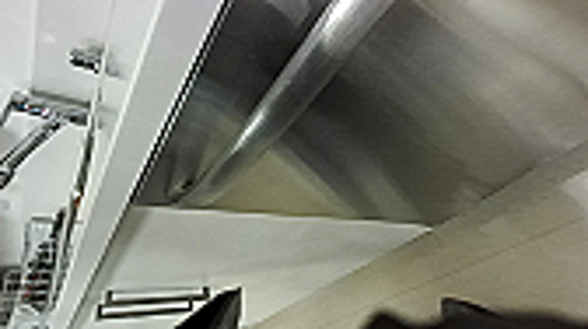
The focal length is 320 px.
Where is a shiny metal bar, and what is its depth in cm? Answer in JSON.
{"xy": [348, 19], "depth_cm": 19.0}
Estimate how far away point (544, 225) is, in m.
0.711
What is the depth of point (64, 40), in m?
0.849
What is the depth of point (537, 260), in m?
0.713
